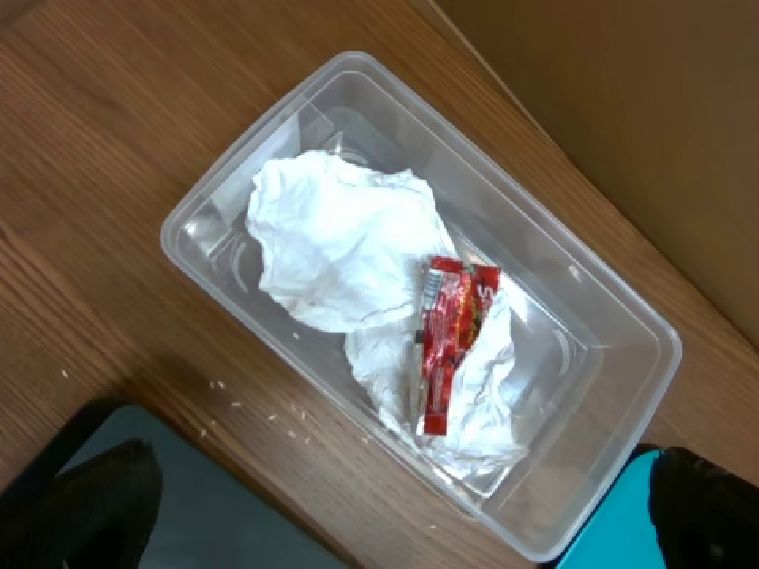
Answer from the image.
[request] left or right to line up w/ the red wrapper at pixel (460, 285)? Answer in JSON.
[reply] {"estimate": "right"}
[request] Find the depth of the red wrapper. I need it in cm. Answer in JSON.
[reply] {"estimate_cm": 40.1}
